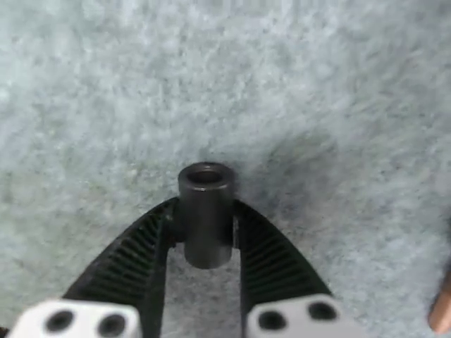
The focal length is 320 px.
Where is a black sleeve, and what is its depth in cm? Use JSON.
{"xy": [206, 233], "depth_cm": 11.2}
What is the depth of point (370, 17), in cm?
9.3
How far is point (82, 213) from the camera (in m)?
0.127
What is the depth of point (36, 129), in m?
0.109
